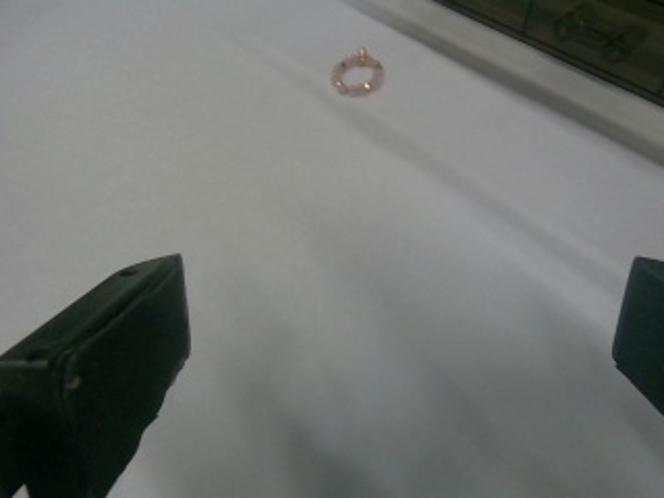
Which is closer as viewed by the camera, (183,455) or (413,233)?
(183,455)

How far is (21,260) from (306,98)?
13.2 centimetres

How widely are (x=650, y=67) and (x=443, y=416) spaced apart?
0.579ft

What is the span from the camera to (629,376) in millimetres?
83

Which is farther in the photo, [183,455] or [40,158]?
[40,158]

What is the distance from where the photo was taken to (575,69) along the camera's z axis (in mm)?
212

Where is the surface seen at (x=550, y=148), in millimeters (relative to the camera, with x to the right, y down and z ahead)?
(91, -42, 183)

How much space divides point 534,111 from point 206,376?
6.81 inches

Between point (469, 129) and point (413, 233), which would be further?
point (469, 129)

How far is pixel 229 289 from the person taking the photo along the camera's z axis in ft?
0.510

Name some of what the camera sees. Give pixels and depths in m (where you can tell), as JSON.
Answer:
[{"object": "box", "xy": [662, 61], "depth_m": 0.183}, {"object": "ring", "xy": [360, 75]}]

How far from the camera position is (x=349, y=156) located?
0.616ft

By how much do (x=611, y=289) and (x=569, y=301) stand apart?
15 mm

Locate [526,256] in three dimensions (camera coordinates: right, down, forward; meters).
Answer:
(0.068, 0.003, 0.155)

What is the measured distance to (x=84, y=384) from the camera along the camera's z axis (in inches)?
2.34

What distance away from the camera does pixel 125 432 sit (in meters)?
0.068

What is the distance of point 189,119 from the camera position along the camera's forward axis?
207mm

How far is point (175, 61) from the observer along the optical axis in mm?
234
